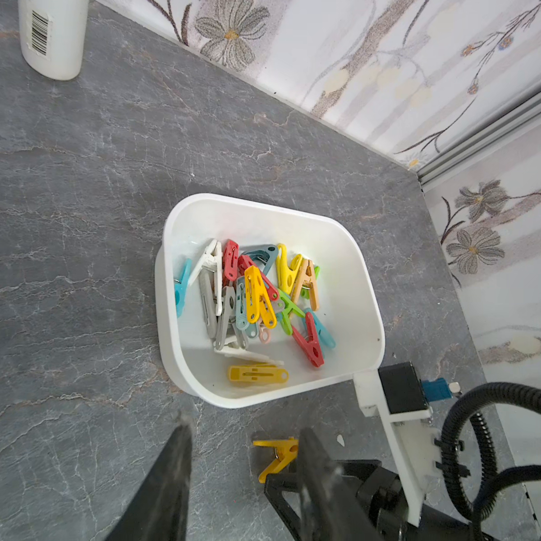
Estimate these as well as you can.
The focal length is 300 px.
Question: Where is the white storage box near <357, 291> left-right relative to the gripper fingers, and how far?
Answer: right: 13.5 cm

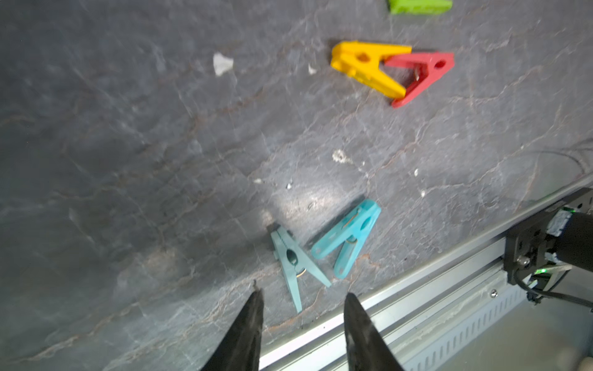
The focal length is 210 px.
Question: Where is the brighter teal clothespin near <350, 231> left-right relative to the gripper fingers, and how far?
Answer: right: 3.3 cm

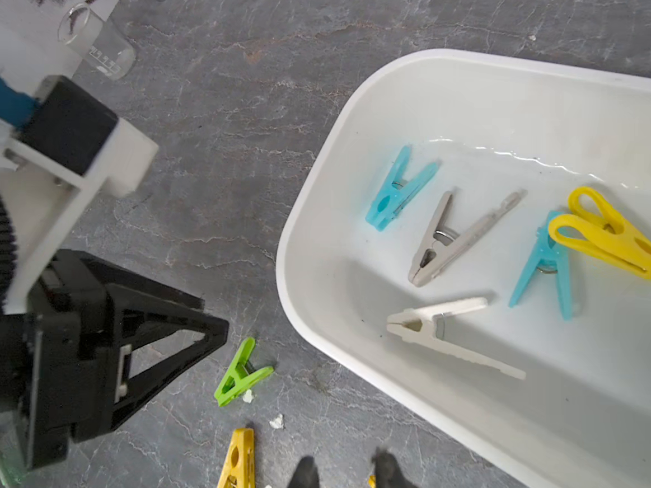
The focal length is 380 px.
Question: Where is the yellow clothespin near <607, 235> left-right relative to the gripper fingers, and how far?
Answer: right: 13.1 cm

